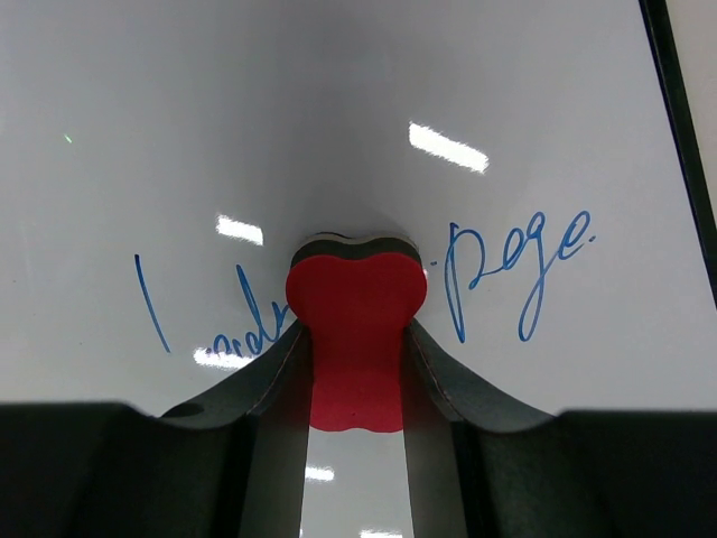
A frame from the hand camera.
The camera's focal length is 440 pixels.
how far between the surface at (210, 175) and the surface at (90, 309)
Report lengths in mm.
~66 mm

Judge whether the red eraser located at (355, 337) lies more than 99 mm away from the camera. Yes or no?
yes

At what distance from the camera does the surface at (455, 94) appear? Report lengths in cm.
~12.4 cm

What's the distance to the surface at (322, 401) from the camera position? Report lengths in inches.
~5.5 in

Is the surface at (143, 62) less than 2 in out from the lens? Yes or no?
no

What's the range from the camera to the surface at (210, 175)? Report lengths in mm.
~130 mm

